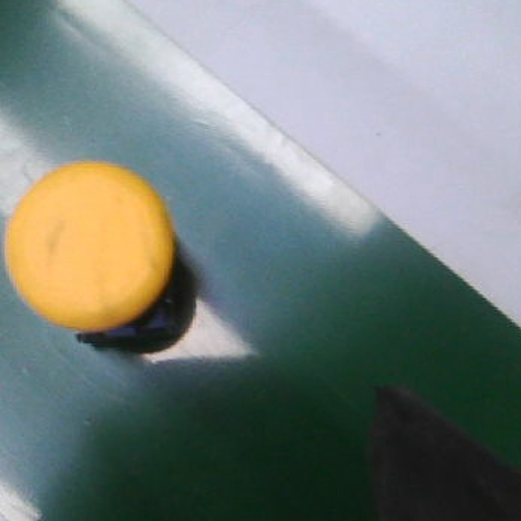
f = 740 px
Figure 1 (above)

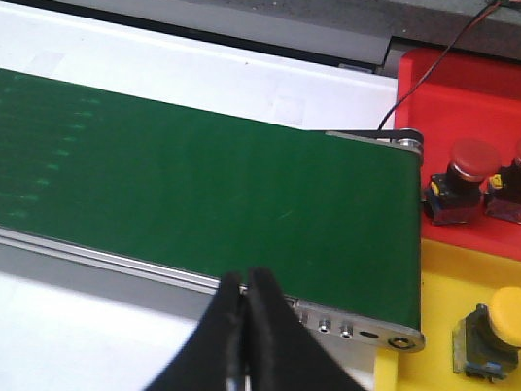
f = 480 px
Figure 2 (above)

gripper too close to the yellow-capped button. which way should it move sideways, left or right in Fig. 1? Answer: Right
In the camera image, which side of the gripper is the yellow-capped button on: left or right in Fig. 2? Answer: Right
